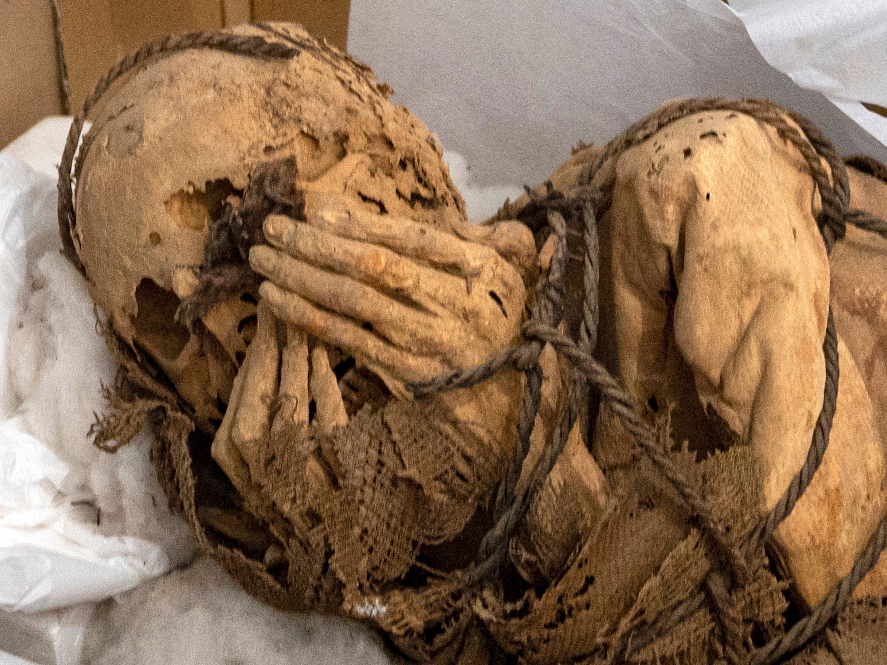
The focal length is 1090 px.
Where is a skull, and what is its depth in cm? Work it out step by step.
Location: (208, 176)
Edges: (95, 297), (368, 73)
Size in the image = √((368 - 95)² + (297 - 73)²) = 353 px
Actual size ≈ 14.5 cm
Depth = focal length × actual size / size in the image = 1090 × 14.5 / 353 = 44.8 cm
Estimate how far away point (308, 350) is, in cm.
42.6
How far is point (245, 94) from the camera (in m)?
0.446
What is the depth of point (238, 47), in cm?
46.0
